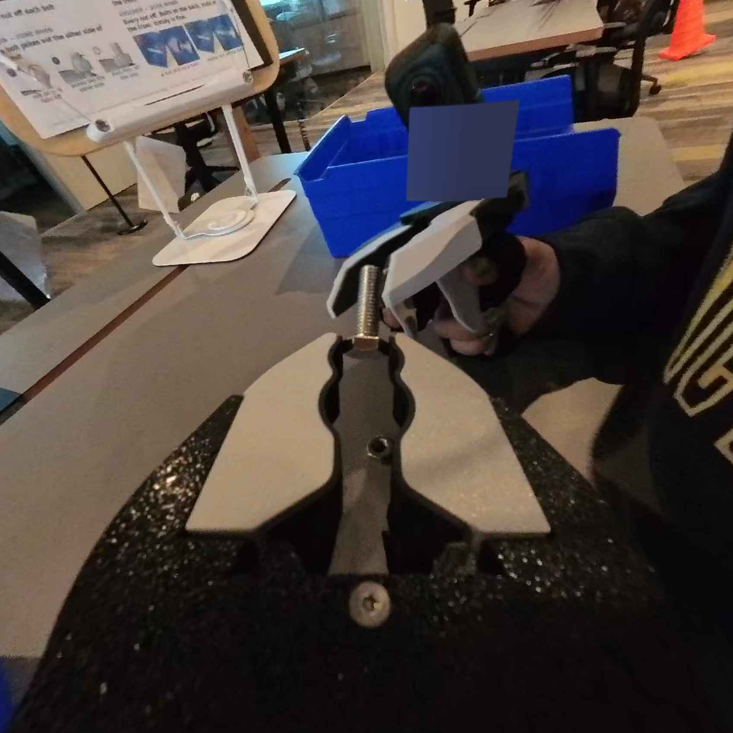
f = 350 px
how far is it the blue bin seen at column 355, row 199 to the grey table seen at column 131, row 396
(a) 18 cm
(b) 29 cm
b
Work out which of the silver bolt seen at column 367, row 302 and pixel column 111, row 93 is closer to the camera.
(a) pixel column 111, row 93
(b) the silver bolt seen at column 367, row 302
b
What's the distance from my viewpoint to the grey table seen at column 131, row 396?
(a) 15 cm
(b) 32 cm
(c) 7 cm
b
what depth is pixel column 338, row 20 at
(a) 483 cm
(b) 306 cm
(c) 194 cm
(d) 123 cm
a
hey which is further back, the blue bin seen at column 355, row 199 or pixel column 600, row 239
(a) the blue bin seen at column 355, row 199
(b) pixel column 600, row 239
a
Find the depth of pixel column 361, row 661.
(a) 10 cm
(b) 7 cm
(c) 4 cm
c
